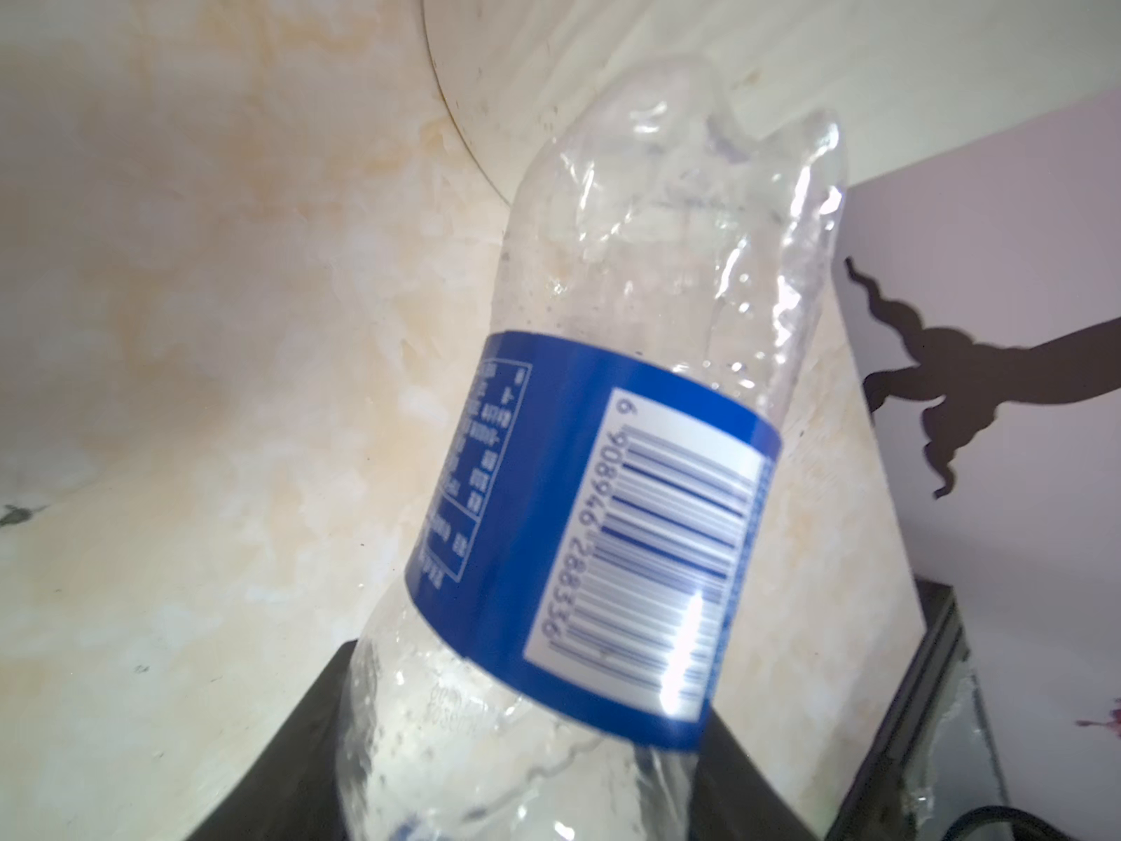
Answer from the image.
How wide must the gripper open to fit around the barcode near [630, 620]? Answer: roughly 23 millimetres
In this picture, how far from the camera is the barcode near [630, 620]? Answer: roughly 56 millimetres
